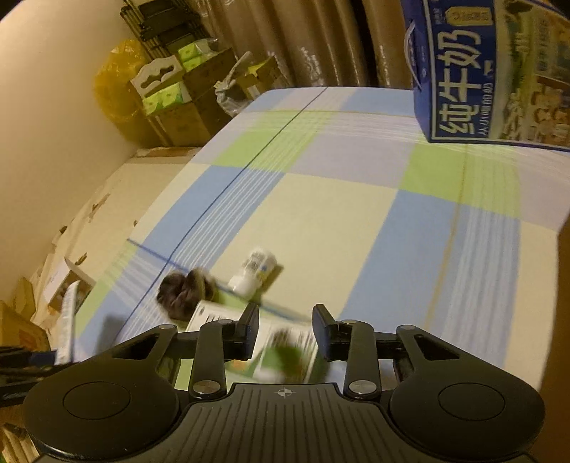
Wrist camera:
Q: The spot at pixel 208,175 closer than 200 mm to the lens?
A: No.
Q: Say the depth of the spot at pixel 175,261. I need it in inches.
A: 12.1 in.
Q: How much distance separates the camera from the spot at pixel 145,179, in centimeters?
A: 113.0 cm.
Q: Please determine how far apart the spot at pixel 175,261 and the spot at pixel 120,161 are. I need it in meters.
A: 1.497 m.
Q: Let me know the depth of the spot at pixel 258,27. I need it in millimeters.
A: 1154 mm.
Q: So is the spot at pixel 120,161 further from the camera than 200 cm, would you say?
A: No.
